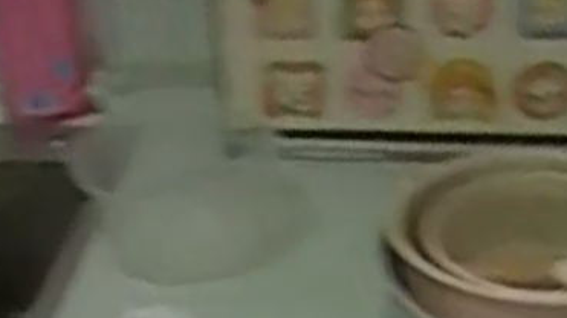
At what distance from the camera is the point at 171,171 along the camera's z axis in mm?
1166

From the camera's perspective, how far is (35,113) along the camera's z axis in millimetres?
1205

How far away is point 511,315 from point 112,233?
0.358 m

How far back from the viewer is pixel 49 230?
3.809 ft

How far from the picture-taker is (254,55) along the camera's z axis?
105.9 centimetres

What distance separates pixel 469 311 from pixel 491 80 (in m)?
0.273

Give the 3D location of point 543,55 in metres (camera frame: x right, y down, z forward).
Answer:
(0.218, -0.087, 1.053)

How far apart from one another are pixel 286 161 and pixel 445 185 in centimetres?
22.5

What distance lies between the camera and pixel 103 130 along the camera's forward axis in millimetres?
1176

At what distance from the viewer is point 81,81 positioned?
1.266 m

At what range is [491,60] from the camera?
1060mm

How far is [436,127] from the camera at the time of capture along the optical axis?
1.099 meters

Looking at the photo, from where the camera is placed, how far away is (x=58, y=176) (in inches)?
44.17

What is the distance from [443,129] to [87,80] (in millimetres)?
386

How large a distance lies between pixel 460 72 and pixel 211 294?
0.297m

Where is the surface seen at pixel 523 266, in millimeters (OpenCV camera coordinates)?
(174, 79, 908)

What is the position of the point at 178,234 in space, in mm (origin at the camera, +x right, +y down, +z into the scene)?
(-91, 65, 1050)
